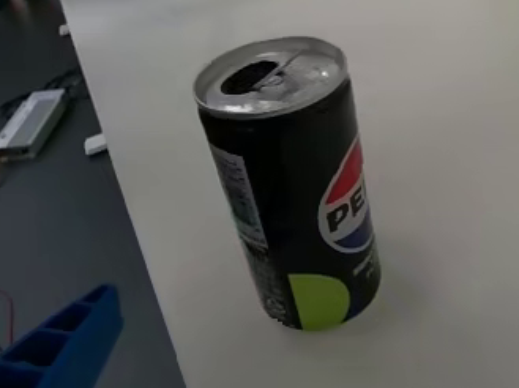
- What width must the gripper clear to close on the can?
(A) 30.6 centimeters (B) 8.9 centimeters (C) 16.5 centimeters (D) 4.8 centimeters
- D
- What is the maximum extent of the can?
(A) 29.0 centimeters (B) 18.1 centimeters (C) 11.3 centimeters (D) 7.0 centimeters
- C
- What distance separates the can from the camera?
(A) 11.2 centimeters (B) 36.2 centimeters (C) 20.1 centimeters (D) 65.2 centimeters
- C
